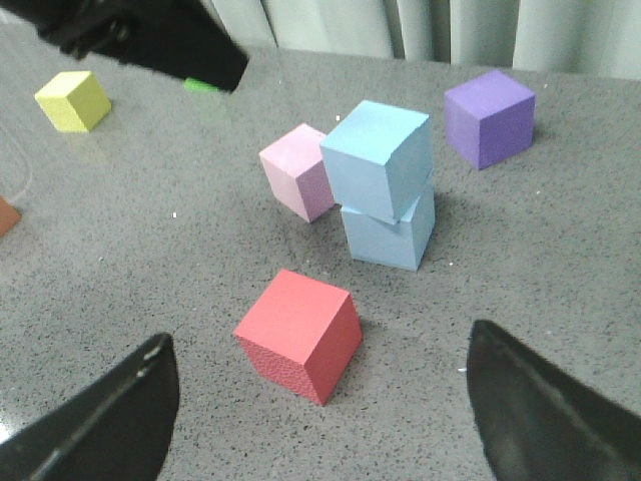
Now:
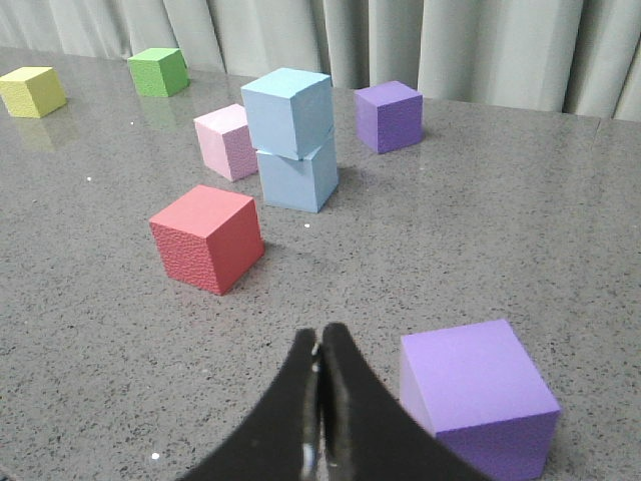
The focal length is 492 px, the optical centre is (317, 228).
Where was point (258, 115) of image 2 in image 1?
[343, 174]
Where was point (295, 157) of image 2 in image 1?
[391, 221]
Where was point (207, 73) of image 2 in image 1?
[257, 50]
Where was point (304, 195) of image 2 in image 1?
[401, 255]
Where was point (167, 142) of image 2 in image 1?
[228, 163]
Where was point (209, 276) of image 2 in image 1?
[308, 390]
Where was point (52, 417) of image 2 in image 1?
out of view
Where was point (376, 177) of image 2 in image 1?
[481, 210]
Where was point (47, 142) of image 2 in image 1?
[101, 169]
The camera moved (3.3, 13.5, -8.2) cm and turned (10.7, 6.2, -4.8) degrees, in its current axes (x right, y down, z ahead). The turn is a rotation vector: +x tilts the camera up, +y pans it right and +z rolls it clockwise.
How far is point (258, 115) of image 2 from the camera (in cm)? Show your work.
Same point in image 1: (343, 174)
Lens distortion: small
With the camera's turn undone = (343, 174) rotated by (-10.7, -6.2, 4.8) degrees = (290, 266)
Parallax in y = 266 - 115 = 151 px
Pixels from centre = 266 - 228 = 38 px
Depth = (focal length * move down - pixels from centre * move ahead) / parallax = (492 * 13.5 - 38 * (-8.2)) / 151 = (6642 - (-311.6)) / 151 = 6953.6 / 151 = 46.1 cm
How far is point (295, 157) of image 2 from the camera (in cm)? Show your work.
Same point in image 1: (391, 221)
Lens distortion: small
With the camera's turn undone = (391, 221) rotated by (-10.7, -6.2, 4.8) degrees = (334, 317)
Parallax in y = 317 - 157 = 160 px
Pixels from centre = 317 - 228 = 89 px
Depth = (focal length * move down - pixels from centre * move ahead) / parallax = (492 * 13.5 - 89 * (-8.2)) / 160 = (6642 - (-729.8)) / 160 = 7371.8 / 160 = 46.1 cm
